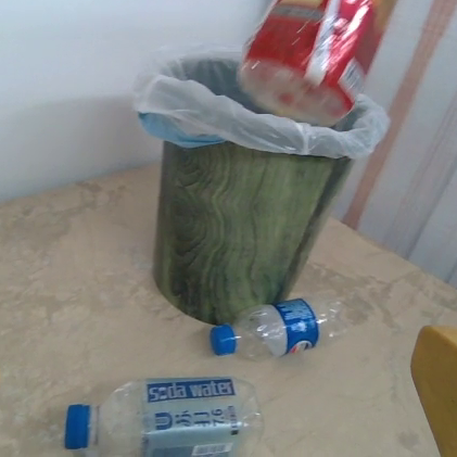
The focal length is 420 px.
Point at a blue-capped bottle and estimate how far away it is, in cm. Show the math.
Pixel: (293, 326)
Endpoints: (273, 305), (282, 355)
Span in pixels = √((282 - 273)² + (355 - 305)²) = 51 px
Real span ≈ 5.3 cm
Distance = focal length × real span / span in pixels = 420 × 5.3 / 51 = 43.6 cm
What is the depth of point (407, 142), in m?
0.721
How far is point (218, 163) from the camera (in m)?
0.394
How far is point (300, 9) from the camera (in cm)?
20.5
